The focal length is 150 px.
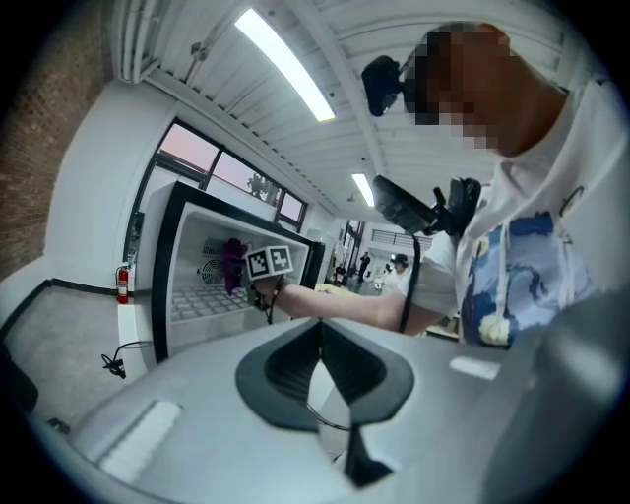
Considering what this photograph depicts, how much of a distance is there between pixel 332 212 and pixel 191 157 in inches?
134.45

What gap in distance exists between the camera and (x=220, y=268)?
1.264 ft

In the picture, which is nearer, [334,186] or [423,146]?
[423,146]

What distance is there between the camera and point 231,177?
2.15 meters

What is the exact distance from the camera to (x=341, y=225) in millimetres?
4566

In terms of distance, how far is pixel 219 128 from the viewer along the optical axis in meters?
1.51

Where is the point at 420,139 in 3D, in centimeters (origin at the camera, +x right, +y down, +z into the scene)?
(116.4, -118.8, 121.9)

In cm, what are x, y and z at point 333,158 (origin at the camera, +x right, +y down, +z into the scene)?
(28.0, -137.0, 211.1)

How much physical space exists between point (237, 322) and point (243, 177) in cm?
256.2

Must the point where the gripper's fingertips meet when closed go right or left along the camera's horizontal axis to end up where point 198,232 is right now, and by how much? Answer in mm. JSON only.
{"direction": "left", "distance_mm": 303}

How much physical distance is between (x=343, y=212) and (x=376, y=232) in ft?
3.69

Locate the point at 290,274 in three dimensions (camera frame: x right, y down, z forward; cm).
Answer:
(-7.3, 8.2, 43.6)

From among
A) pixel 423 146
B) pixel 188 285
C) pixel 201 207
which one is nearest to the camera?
pixel 201 207

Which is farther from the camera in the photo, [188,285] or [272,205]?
[272,205]

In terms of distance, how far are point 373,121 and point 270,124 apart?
1324mm

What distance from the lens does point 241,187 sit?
234.6cm

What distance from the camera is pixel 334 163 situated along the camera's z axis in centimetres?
223.6

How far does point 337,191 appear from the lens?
3205 millimetres

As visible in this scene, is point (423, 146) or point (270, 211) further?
point (270, 211)

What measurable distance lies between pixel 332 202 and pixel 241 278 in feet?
12.70

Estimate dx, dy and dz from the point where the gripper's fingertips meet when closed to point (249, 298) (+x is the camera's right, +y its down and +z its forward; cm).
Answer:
(-16.7, 7.3, 22.4)

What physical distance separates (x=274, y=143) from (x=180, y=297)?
252.4cm

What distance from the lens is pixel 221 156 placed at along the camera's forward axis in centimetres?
190.5

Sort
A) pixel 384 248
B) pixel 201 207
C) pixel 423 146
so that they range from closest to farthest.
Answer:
pixel 201 207, pixel 423 146, pixel 384 248

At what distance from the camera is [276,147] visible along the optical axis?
6.954 feet

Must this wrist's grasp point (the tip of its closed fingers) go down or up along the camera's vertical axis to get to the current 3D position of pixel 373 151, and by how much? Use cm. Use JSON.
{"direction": "up", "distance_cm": 116.6}

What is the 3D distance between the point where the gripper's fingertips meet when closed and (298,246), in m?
0.30
